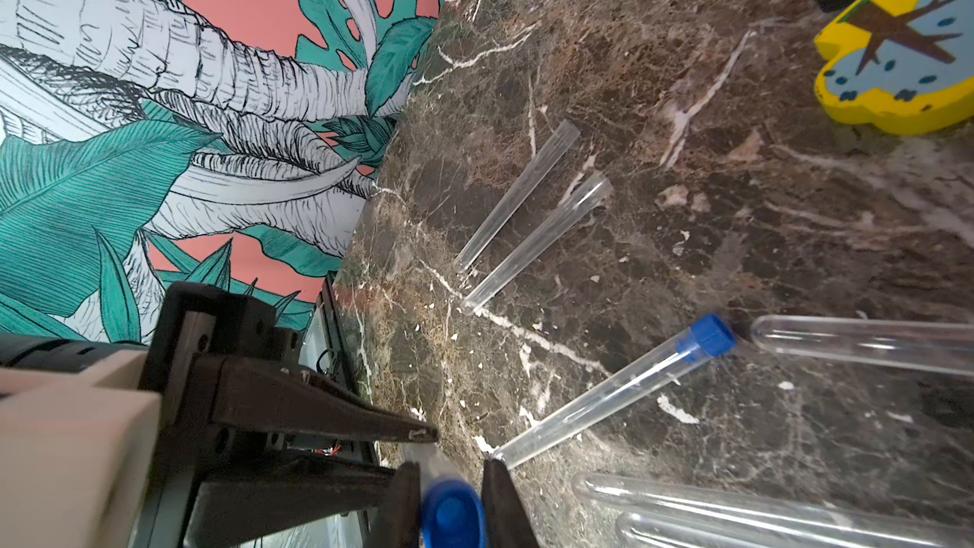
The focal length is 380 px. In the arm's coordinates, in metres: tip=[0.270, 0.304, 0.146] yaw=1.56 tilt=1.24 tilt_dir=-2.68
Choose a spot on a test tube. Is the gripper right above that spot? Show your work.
Test tube: at (891, 342)
Going straight down, the gripper lands at: (448, 478)
Gap right in the picture ≈ 0.078 m
Gap up in the picture ≈ 0.040 m
Picture right, in the arm's axes = (cos(yaw), sin(yaw)) = (cos(1.56), sin(1.56)) = (0.011, 1.000)
Picture up, in the arm's axes = (-sin(yaw), cos(yaw)) = (-1.000, 0.011)
Move = gap right × picture right + gap up × picture up = 0.078 × (0.011, 1.000) + 0.040 × (-1.000, 0.011) = (-0.039, 0.078) m
New position = tip + move = (0.270, 0.304) + (-0.039, 0.078) = (0.231, 0.382) m
Distance to move = √((-0.039)² + 0.078²) = 0.087 m
Lined up (within 0.02 m)? 0.087 ≥ 0.02, so no
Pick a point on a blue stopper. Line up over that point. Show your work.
Blue stopper: at (711, 333)
Going straight down, the gripper lands at: (448, 478)
Gap right in the picture ≈ 0.030 m
Gap up in the picture ≈ 0.054 m
Picture right, in the arm's axes = (cos(yaw), sin(yaw)) = (cos(1.56), sin(1.56)) = (0.011, 1.000)
Picture up, in the arm's axes = (-sin(yaw), cos(yaw)) = (-1.000, 0.011)
Move = gap right × picture right + gap up × picture up = 0.030 × (0.011, 1.000) + 0.054 × (-1.000, 0.011) = (-0.054, 0.031) m
New position = tip + move = (0.270, 0.304) + (-0.054, 0.031) = (0.216, 0.335) m
Distance to move = √((-0.054)² + 0.031²) = 0.062 m
Lined up already (within 0.02 m)? 0.062 ≥ 0.02, so no
